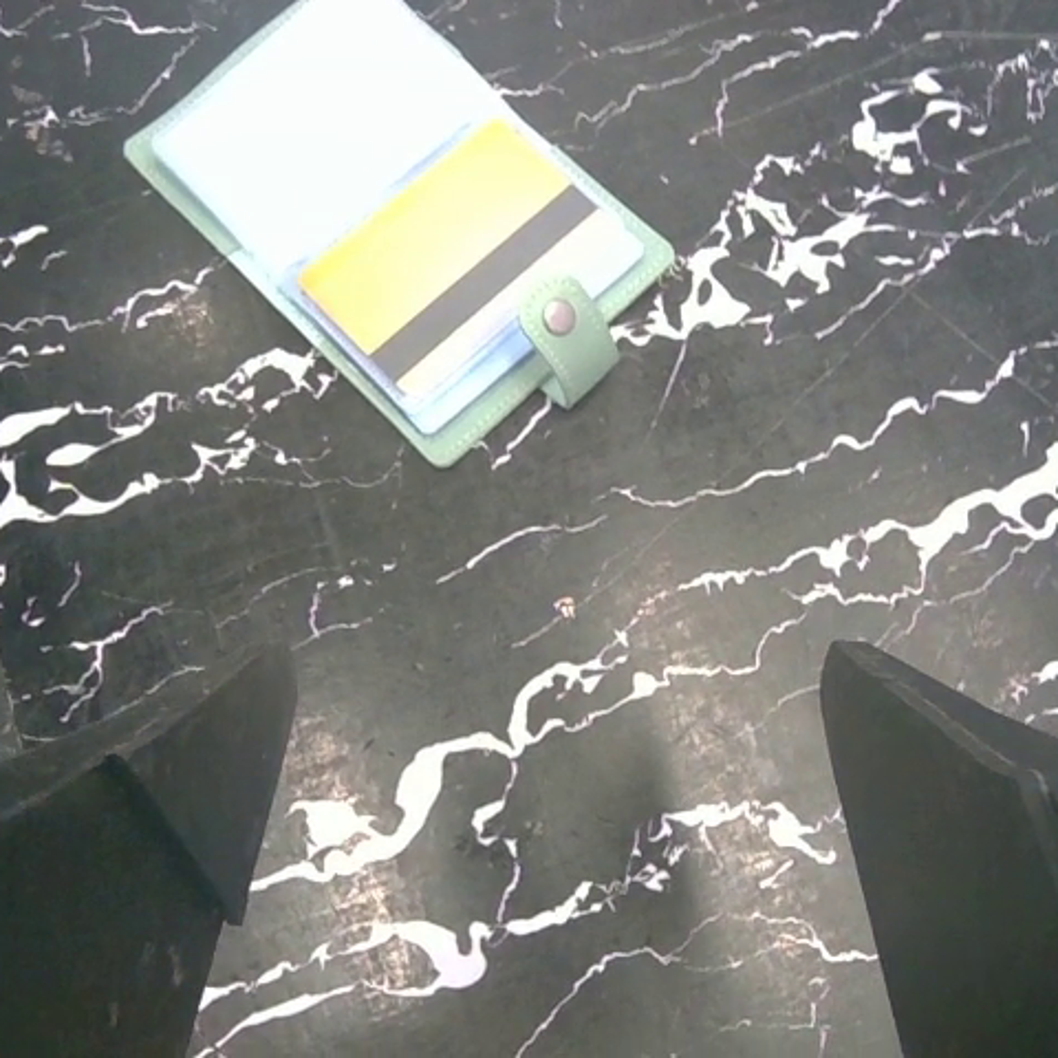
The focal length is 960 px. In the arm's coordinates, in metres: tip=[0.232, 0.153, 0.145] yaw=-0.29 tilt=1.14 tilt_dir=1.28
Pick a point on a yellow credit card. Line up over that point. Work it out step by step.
Yellow credit card: at (492, 225)
Where the gripper would land: (551, 725)
Error right in the image ≈ -0.019 m
Error up in the image ≈ 0.153 m
Image right, in the arm's axes = (cos(yaw), sin(yaw)) = (cos(-0.29), sin(-0.29)) = (0.958, -0.286)
Image up, in the arm's axes = (-sin(yaw), cos(yaw)) = (0.286, 0.958)
Move = error right × image right + error up × image up = -0.019 × (0.958, -0.286) + 0.153 × (0.286, 0.958) = (0.026, 0.152) m
New position = tip + move = (0.232, 0.153) + (0.026, 0.152) = (0.258, 0.305) m
Length of the move = √(0.026² + 0.152²) = 0.154 m
Lined up to begin with (within 0.02 m)? 0.154 ≥ 0.02, so no
